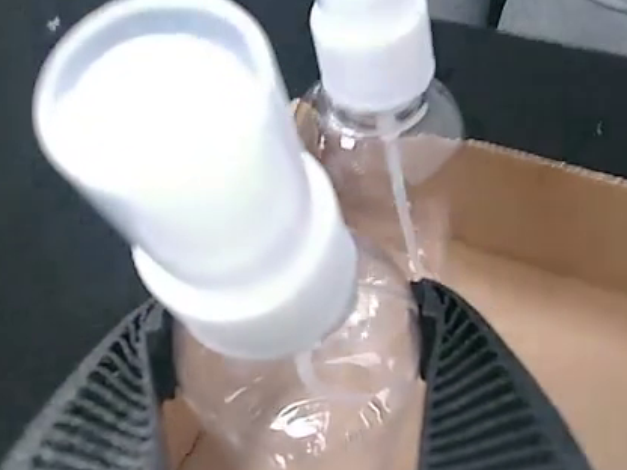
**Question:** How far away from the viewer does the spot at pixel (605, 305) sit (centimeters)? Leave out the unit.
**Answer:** 22.0

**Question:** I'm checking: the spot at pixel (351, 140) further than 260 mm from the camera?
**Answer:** no

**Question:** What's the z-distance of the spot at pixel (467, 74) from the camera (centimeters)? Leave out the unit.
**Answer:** 28.1

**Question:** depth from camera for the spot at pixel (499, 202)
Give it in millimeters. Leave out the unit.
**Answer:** 211

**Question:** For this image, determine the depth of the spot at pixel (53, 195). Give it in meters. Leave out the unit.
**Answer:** 0.273

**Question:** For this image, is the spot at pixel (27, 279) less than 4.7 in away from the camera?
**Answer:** no

